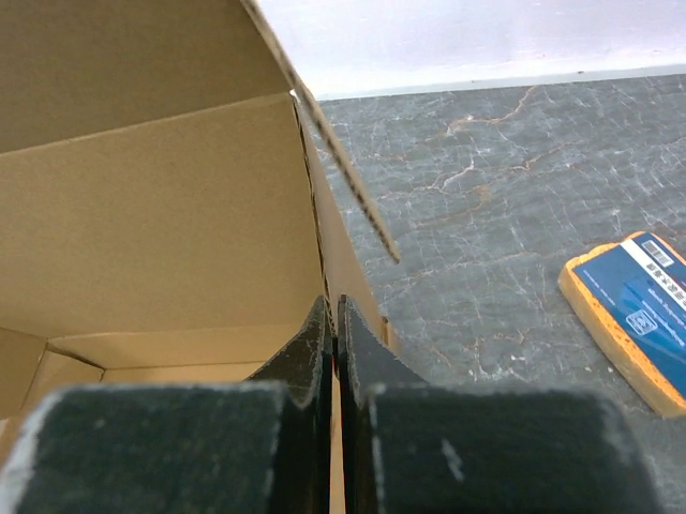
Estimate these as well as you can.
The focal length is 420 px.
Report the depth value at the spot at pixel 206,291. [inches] Around 8.6in
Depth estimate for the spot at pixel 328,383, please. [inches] Around 3.2in
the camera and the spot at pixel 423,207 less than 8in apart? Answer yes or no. No
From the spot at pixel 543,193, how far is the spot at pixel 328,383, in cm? Around 33.6cm
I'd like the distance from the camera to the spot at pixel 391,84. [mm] Around 468mm
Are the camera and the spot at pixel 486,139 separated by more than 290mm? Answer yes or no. Yes
